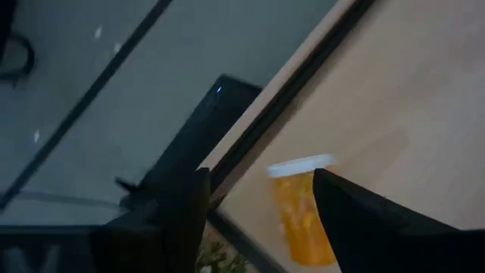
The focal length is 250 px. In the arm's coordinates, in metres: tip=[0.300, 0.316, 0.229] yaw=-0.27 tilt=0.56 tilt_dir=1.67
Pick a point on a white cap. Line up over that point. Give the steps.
White cap: at (304, 165)
Going straight down, the gripper lands at: (280, 181)
Error right in the picture ≈ 0.018 m
Error up in the picture ≈ 0.011 m
Picture right, in the arm's axes = (cos(yaw), sin(yaw)) = (cos(-0.27), sin(-0.27)) = (0.964, -0.267)
Picture up, in the arm's axes = (-sin(yaw), cos(yaw)) = (0.267, 0.964)
Move = error right × picture right + error up × picture up = 0.018 × (0.964, -0.267) + 0.011 × (0.267, 0.964) = (0.020, 0.006) m
New position = tip + move = (0.300, 0.316) + (0.020, 0.006) = (0.320, 0.322) m
Distance to move = √(0.020² + 0.006²) = 0.021 m
Lined up already (within 0.02 m)? 0.021 ≥ 0.02, so no
